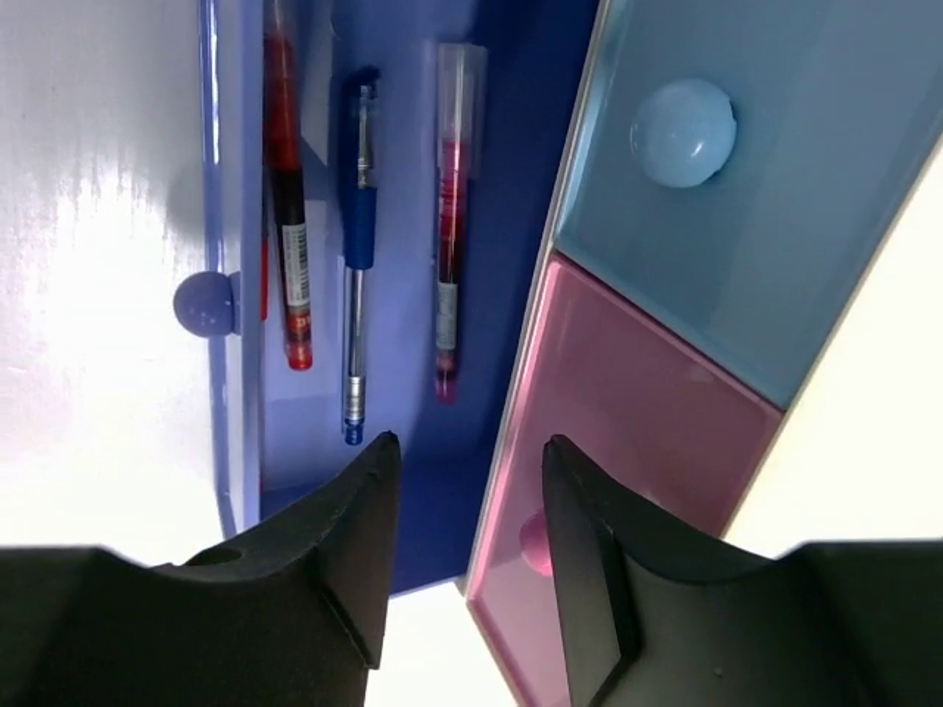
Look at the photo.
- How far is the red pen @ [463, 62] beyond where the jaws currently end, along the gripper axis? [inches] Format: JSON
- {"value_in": 4.8}
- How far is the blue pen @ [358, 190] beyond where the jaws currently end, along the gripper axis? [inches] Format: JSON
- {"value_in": 3.6}
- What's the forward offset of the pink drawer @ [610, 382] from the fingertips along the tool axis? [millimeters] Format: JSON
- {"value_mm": 6}
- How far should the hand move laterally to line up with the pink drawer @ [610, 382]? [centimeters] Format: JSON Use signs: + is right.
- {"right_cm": 3.4}
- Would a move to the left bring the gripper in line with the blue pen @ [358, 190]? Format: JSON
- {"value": true}
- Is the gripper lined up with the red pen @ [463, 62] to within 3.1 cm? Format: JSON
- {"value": false}
